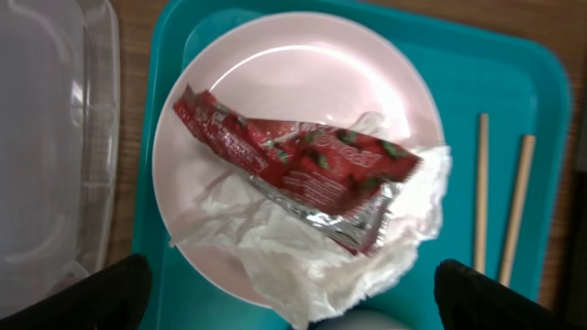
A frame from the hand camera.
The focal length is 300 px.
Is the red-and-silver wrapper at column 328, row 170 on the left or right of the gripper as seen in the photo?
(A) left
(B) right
B
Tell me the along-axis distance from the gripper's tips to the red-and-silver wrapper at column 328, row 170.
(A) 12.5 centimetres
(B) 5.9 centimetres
B
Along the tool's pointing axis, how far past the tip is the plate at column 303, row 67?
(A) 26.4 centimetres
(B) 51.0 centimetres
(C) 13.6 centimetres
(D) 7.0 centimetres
C
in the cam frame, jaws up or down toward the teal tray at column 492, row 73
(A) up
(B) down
A
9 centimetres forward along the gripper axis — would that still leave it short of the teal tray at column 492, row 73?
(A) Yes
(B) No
A
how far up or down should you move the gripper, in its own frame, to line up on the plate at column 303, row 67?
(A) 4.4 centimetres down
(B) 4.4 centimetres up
B
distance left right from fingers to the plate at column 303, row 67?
0.6 centimetres to the right.
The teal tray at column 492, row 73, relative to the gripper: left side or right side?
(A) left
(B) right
B
